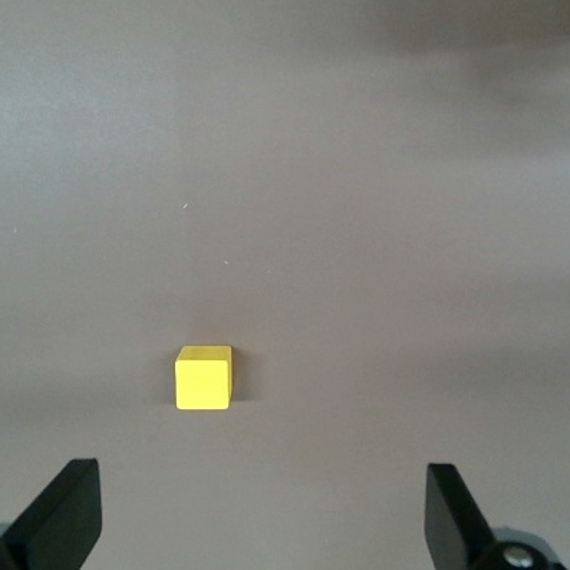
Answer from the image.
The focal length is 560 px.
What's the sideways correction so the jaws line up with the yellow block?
8.1 centimetres to the left.

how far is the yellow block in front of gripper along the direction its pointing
35.8 centimetres.

